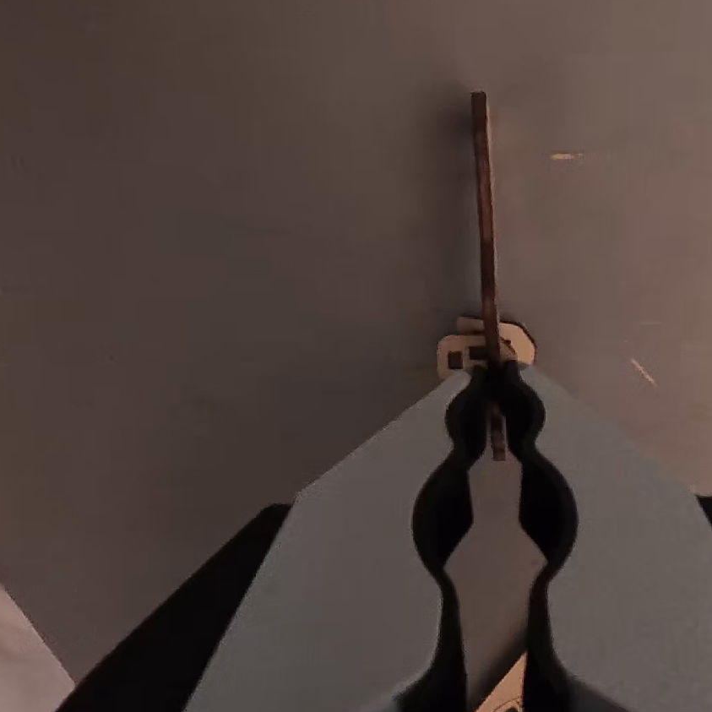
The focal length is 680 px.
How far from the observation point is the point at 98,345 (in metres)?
0.20

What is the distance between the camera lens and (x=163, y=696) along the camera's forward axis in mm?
72

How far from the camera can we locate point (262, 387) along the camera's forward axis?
18.5 cm

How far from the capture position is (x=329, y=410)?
0.18 meters

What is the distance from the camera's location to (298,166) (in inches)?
6.60

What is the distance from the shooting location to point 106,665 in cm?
7.7
